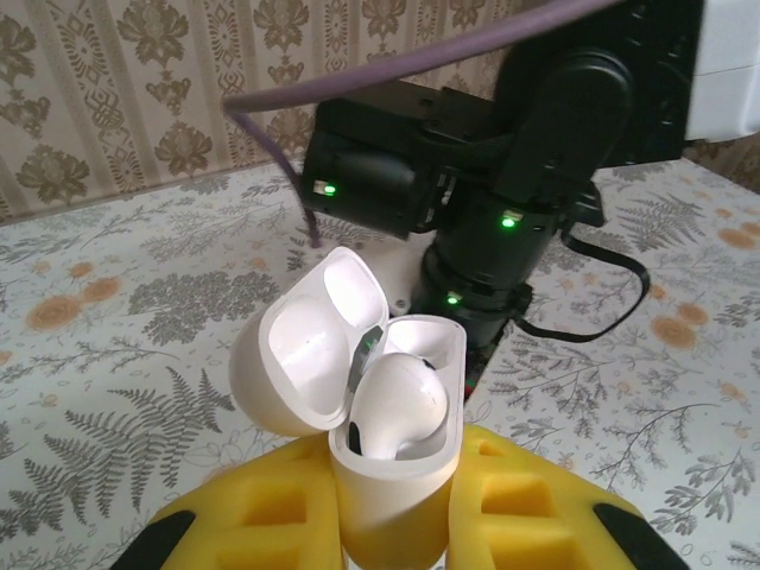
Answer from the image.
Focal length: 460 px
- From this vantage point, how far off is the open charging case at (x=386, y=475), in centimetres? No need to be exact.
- Somewhere near 6 cm.
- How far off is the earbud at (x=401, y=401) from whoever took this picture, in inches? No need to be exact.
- Estimated at 3 in.
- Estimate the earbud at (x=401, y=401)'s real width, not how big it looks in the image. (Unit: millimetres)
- About 15 mm.
